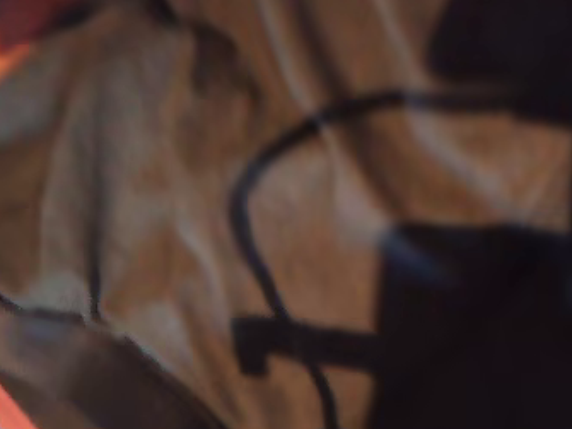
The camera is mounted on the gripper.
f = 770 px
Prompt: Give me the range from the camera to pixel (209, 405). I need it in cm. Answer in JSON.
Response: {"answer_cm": 22.1}

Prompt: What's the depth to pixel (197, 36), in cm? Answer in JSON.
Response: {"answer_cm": 21.9}

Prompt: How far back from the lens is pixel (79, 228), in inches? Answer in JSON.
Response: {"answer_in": 8.9}

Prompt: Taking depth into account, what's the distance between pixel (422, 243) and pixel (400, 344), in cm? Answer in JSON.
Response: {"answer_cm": 2.6}

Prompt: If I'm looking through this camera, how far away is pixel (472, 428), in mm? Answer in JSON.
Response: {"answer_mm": 172}

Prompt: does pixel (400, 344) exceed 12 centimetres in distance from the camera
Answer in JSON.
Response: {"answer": true}

